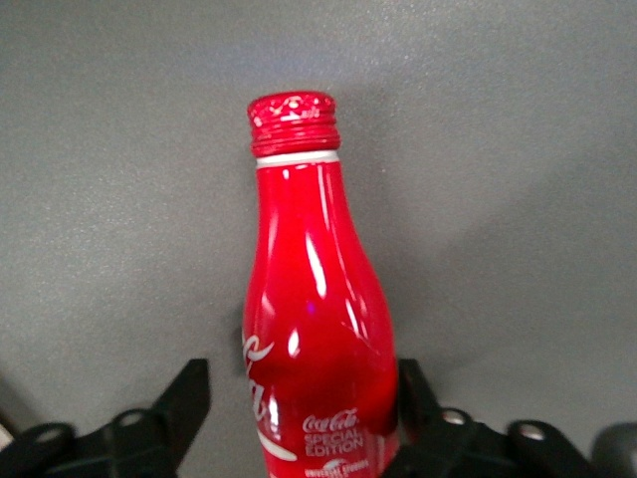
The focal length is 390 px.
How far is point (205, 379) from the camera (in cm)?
13.9
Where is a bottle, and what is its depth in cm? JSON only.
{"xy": [314, 299], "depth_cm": 11.1}
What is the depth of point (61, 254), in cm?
15.5
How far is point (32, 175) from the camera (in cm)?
15.0
